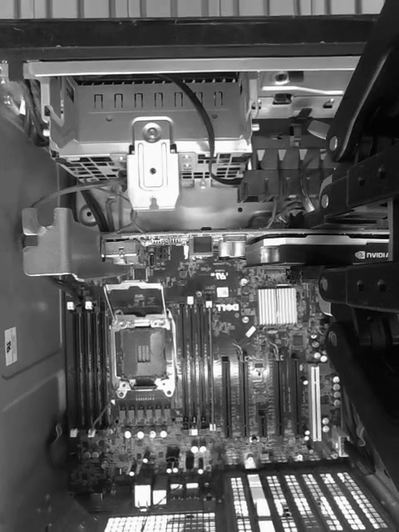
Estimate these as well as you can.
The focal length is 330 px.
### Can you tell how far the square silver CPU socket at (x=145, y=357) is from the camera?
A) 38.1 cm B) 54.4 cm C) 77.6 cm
A

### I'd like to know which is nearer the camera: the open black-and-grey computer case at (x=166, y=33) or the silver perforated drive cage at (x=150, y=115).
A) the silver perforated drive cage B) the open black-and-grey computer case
B

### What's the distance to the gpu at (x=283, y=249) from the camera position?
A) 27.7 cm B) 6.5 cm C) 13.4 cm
C

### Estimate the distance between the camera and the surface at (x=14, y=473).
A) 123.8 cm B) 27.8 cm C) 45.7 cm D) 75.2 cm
B

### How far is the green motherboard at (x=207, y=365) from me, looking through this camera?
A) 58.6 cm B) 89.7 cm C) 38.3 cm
C

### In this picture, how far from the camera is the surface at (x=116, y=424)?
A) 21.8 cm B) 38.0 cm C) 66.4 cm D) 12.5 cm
B

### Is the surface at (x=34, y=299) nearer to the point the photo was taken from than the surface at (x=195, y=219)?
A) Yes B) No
A

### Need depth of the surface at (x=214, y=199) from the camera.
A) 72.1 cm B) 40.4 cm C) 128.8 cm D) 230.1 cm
B

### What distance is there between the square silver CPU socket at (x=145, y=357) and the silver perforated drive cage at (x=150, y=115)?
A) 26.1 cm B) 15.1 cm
A

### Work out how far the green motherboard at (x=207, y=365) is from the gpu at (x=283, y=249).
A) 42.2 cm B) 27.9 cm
B

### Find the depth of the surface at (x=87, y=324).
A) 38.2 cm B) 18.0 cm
A

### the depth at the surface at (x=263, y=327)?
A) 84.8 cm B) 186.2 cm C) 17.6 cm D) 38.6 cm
D

